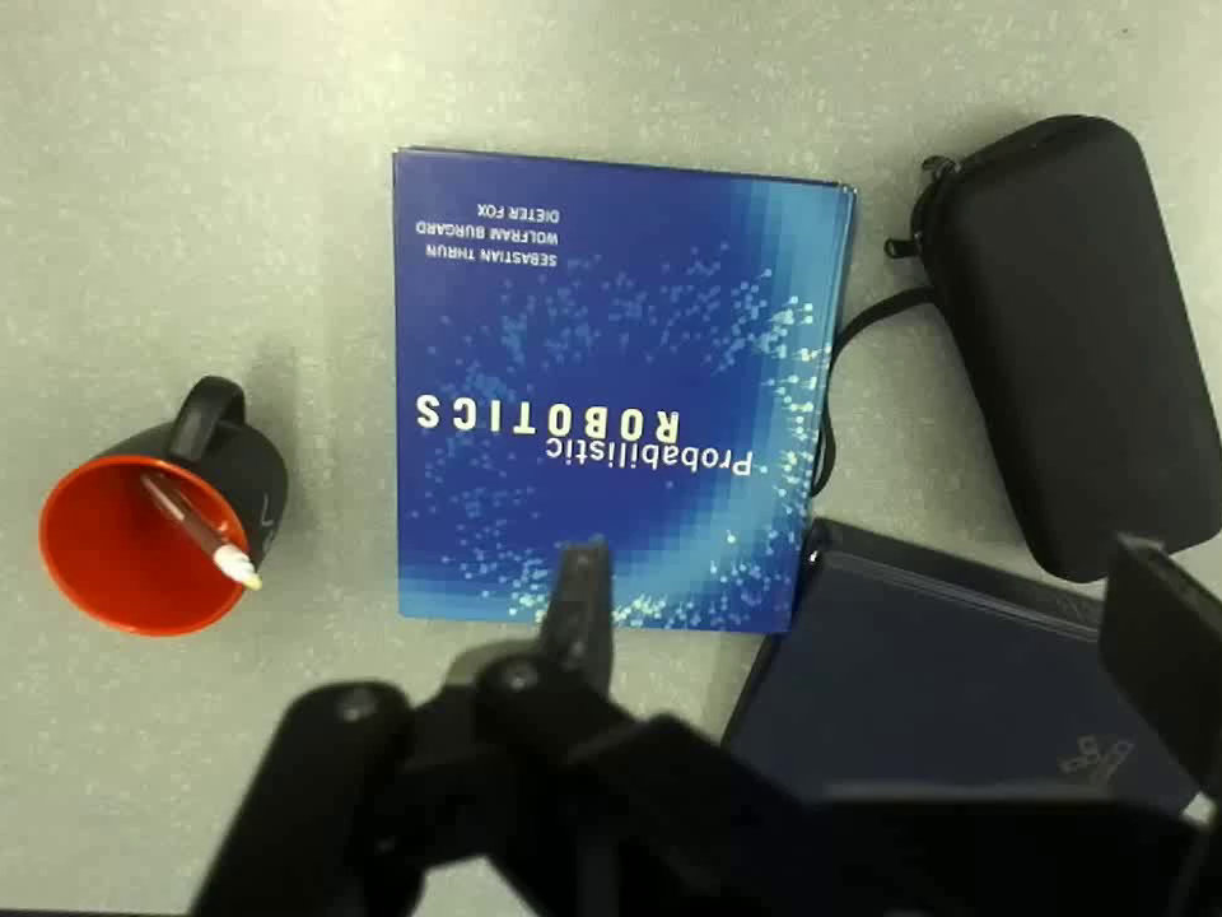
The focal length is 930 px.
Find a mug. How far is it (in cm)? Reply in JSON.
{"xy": [138, 554], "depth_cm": 46.5}
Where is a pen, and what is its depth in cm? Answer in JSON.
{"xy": [200, 525], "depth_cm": 43.2}
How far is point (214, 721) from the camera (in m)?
0.544
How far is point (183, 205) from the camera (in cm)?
44.4
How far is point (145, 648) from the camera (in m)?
0.526
